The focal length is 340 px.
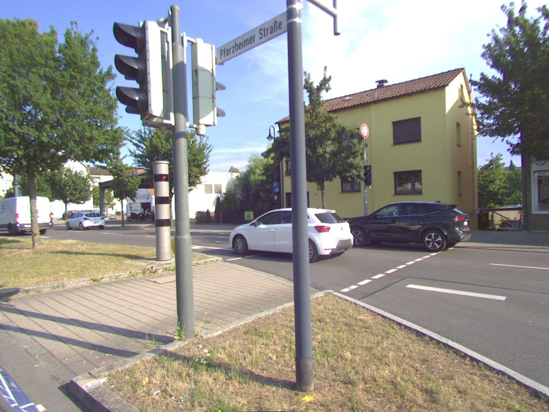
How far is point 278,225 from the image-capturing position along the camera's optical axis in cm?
970

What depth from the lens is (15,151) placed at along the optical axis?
1018 cm

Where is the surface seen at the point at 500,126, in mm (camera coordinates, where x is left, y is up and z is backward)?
(-8291, 2854, -12662)

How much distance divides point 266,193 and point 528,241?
16.9 m

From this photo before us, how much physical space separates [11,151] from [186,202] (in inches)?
393

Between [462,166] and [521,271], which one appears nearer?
[521,271]

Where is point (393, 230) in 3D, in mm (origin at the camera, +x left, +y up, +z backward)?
(-4074, -817, -11762)

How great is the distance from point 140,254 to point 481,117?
12.3 meters

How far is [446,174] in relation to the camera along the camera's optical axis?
17429 millimetres

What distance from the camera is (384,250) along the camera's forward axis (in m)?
11.4

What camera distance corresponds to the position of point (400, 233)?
11655 mm

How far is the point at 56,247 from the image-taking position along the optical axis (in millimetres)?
13033

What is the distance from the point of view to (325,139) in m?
16.5

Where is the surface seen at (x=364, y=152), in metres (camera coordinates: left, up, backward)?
(-4.27, 2.46, -16.29)

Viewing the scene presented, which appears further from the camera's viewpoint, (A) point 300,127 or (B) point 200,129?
(B) point 200,129

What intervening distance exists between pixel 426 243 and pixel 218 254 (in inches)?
272

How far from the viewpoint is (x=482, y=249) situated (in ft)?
37.3

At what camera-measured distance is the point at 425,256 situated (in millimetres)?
9833

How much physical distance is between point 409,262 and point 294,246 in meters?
2.98

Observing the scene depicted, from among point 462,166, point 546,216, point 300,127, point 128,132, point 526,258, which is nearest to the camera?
point 300,127

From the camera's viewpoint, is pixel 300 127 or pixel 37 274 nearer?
pixel 300 127

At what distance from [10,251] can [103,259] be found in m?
5.38

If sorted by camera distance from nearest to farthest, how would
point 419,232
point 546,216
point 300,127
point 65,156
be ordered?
point 300,127 → point 419,232 → point 65,156 → point 546,216
